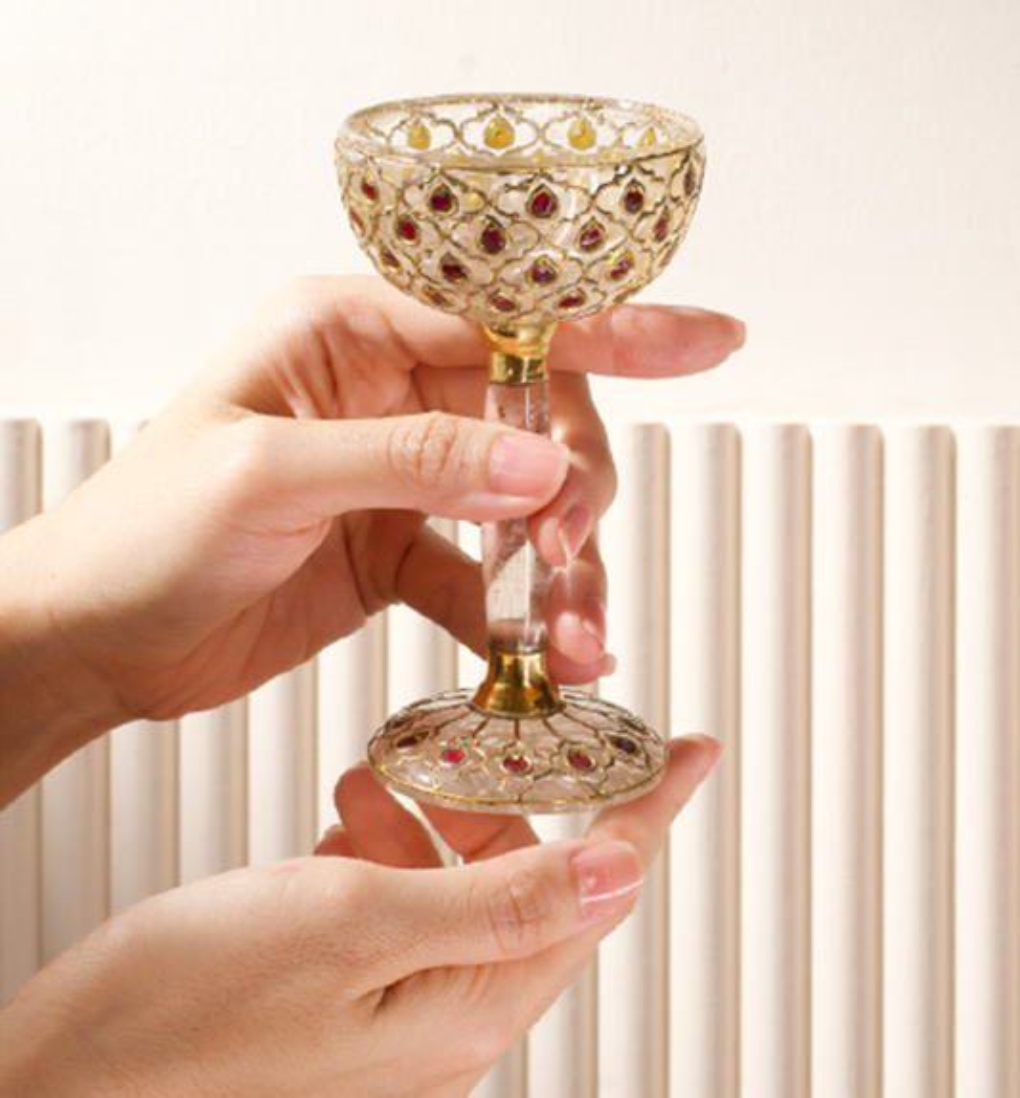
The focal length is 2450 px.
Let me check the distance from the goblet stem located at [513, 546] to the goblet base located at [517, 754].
The estimated distance from the goblet base located at [517, 754] to the goblet stem located at [513, 546] is 4.4 centimeters.
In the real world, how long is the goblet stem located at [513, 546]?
The length of the goblet stem located at [513, 546] is about 7.5 centimeters.
